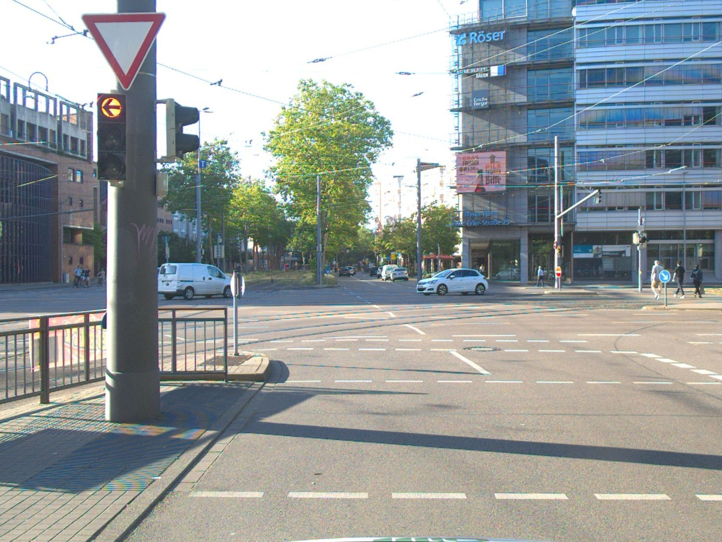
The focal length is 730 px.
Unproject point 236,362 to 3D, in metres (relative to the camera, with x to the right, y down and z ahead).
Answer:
(-1.92, 1.34, 11.30)

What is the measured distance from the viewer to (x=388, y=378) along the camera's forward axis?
10.4 meters

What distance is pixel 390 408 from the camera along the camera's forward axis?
8222mm

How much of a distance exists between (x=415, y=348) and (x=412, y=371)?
3.23 metres

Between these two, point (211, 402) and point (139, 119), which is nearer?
point (139, 119)

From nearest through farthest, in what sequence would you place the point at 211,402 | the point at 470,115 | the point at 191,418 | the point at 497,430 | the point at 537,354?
1. the point at 497,430
2. the point at 191,418
3. the point at 211,402
4. the point at 537,354
5. the point at 470,115

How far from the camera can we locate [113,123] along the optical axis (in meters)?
7.17

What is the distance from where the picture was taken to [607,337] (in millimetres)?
16281

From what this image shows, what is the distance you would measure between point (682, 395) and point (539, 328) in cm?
943

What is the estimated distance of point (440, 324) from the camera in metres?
19.6

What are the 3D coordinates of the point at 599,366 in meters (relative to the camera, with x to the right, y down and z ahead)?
(3.84, 1.47, 11.59)

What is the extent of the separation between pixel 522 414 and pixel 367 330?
11.0m

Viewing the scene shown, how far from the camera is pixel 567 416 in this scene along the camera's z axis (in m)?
7.64

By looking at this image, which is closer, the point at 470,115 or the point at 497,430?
the point at 497,430

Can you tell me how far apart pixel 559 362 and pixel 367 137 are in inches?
2181

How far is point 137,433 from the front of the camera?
22.9ft

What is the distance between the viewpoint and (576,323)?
19.9m

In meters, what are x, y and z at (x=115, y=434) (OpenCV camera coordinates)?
(-2.32, 1.47, 7.01)

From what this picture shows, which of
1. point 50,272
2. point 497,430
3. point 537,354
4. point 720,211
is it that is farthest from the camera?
point 50,272

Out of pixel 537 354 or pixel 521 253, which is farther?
pixel 521 253

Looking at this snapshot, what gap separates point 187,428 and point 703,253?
6518cm

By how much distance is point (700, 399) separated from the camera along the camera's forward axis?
8632 mm

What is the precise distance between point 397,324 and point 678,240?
4657cm
